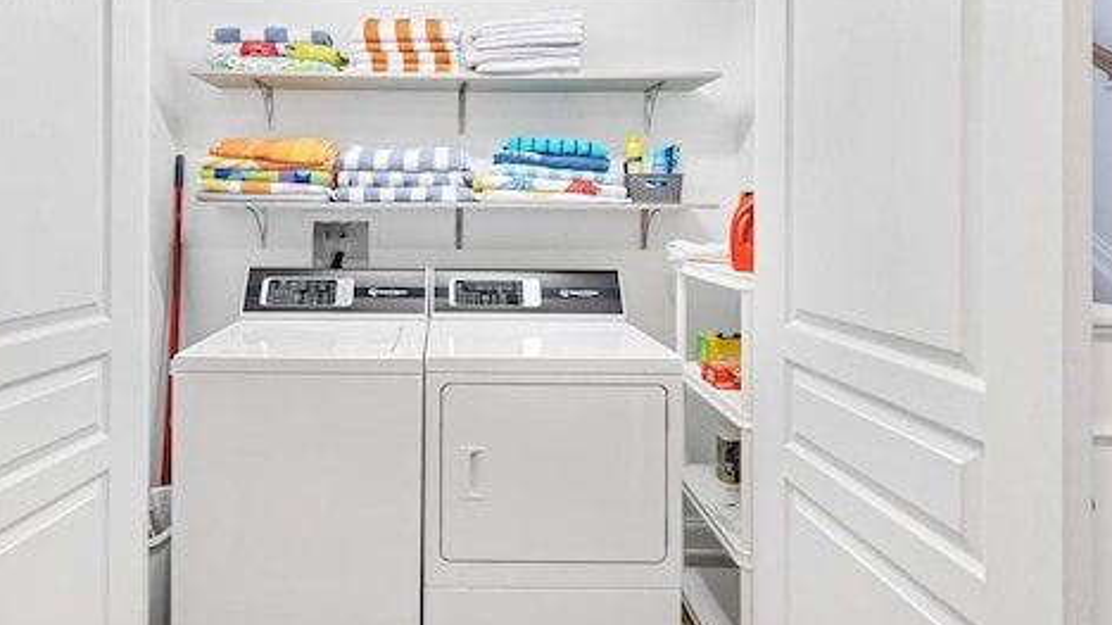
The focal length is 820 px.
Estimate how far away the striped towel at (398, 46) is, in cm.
266.4
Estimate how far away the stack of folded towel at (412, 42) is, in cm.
266.8
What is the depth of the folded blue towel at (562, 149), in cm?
272.1
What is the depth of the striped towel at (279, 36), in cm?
266.2
